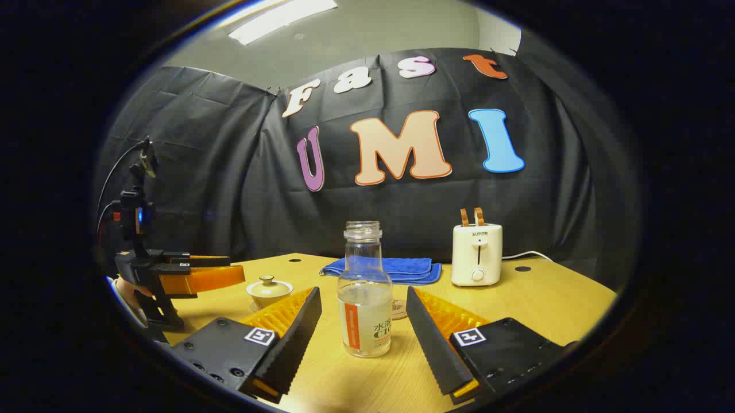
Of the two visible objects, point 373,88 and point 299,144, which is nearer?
point 373,88

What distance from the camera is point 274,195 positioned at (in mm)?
934

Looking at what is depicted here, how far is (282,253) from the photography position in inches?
36.85

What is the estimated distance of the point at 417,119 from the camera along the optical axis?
62.2cm

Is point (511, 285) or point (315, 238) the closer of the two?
point (511, 285)

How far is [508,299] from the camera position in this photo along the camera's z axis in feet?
0.836

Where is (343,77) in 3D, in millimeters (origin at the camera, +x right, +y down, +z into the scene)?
(-147, -912, 809)

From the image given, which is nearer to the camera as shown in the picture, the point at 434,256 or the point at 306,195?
the point at 434,256

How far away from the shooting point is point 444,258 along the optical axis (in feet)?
1.986

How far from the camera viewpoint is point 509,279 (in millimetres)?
353

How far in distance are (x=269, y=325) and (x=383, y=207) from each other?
2.075ft

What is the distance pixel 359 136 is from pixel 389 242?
1.703 ft

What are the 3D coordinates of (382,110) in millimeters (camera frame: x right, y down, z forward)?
(64, -506, 689)

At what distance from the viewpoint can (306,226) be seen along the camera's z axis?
856 mm

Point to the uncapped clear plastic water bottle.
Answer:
[364,292]

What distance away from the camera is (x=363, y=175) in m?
0.718

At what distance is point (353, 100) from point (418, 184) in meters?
0.598

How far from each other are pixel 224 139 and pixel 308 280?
1045 millimetres
